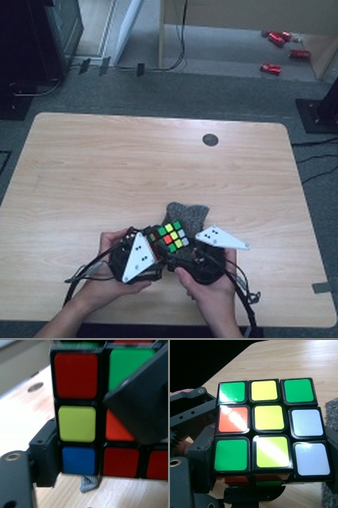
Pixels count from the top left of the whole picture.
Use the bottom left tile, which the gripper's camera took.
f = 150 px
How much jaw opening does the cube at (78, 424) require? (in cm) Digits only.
1.8

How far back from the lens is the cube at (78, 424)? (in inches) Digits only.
3.0

